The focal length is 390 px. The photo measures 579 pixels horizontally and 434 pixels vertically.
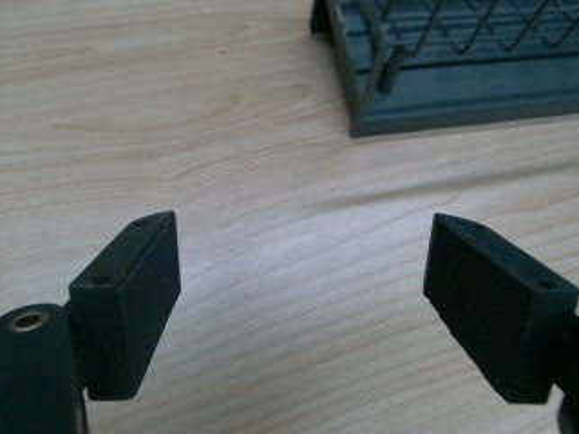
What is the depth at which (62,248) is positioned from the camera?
6.57 inches

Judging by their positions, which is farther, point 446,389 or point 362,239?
point 362,239

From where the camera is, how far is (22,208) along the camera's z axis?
0.567 ft

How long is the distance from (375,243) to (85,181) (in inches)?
5.64

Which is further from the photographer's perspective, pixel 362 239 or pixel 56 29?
pixel 56 29

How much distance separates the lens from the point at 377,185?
20.9 cm

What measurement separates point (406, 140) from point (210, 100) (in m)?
0.113

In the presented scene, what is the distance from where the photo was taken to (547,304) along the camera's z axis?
2.68 inches

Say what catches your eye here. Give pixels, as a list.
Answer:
- dark wire basket (460,62)

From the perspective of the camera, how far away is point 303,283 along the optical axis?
177mm

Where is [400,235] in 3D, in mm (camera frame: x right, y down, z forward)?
(54, 9, 196)

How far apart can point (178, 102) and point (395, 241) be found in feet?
0.455

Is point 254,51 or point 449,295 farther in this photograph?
point 254,51

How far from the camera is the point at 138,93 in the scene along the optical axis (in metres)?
0.216

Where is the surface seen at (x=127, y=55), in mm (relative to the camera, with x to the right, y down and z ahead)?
(-97, -97, 229)

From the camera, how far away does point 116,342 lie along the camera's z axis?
6.7 cm

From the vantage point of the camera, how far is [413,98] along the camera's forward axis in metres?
0.222

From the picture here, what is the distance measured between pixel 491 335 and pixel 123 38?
0.250 metres
